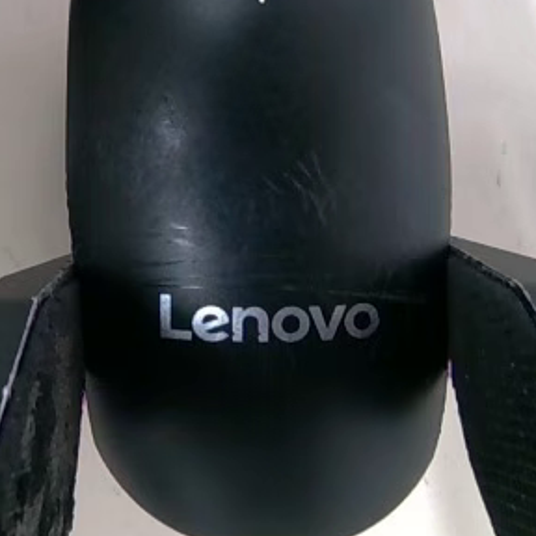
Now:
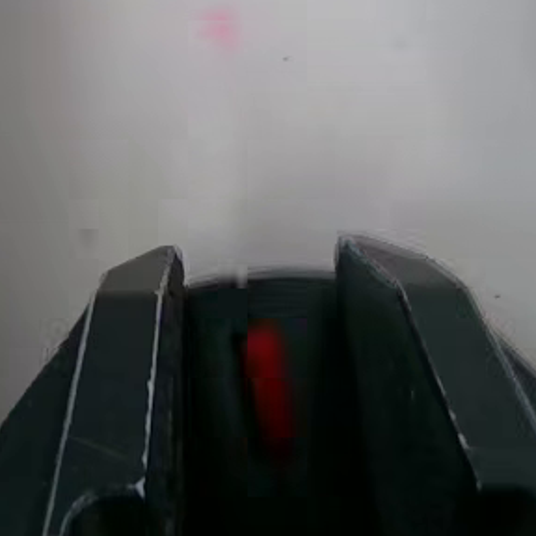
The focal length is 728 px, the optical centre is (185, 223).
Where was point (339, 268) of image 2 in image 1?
on the gripper
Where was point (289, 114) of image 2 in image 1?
out of view
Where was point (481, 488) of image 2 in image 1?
on the gripper
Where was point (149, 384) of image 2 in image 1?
on the gripper
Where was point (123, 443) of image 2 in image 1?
on the gripper
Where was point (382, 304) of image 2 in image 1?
on the gripper
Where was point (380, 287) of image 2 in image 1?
on the gripper
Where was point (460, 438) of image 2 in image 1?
on the gripper
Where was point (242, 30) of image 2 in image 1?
out of view
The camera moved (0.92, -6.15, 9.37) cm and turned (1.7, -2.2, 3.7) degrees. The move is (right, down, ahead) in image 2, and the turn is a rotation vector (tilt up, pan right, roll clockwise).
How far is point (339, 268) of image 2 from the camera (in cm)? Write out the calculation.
In image 1: it moves with the camera, so can't triangulate
Depth ≈ 9.6 cm
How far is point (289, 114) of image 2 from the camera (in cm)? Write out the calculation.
In image 1: out of view, so can't triangulate
Depth ≈ 12.4 cm
